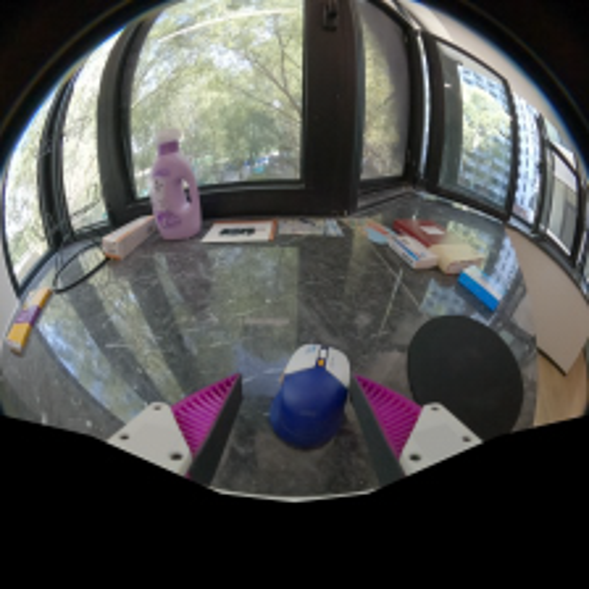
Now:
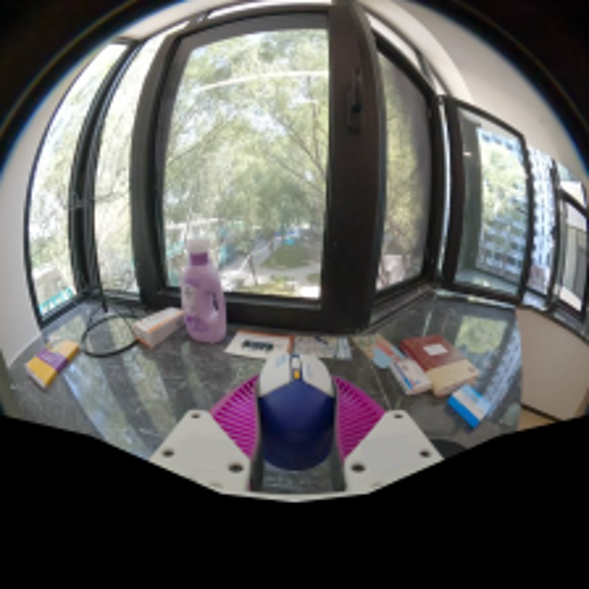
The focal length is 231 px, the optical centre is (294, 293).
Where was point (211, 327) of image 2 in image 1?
[184, 219]
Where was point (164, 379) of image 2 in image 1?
[134, 283]
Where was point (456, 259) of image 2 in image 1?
[438, 164]
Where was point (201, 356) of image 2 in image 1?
[174, 251]
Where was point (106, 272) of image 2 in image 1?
[75, 210]
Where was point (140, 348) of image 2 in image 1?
[110, 264]
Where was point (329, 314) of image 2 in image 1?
[314, 195]
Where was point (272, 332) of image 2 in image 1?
[252, 219]
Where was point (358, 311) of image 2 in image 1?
[345, 191]
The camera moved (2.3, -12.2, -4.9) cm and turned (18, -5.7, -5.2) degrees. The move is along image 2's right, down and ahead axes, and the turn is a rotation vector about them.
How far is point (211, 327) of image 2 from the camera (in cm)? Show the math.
In image 1: (184, 219)
Lens distortion: too large to triangulate
Depth by eye ≈ 57.2 cm
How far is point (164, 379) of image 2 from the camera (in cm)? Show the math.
In image 1: (134, 283)
Lens distortion: too large to triangulate
Depth by eye ≈ 42.8 cm
